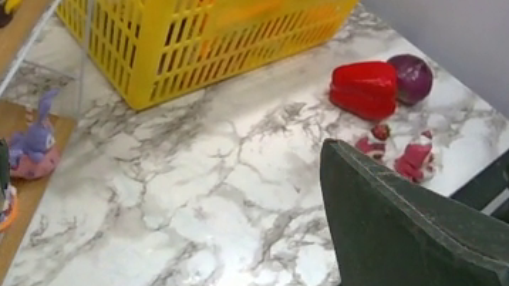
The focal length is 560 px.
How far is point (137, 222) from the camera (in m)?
0.574
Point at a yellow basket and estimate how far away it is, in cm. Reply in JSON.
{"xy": [179, 24], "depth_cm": 58.3}
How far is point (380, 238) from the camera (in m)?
0.104
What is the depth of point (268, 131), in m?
0.711
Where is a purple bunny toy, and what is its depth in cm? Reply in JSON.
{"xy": [34, 155], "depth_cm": 54.4}
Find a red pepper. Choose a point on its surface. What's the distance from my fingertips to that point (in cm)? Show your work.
Where the fingertips would meet: at (161, 151), depth ≈ 14.9 cm
Red pepper: at (363, 87), depth ≈ 74.2 cm
Ahead = object depth − fingertip depth = 74.2 − 14.9 = 59.3 cm
Right of the fingertips ≈ 24.3 cm
Down from the fingertips ≈ -1.0 cm
Total distance = √(ahead² + right² + down²) = √(59.3² + 24.3² + (-1.0)²) = 64.1 cm
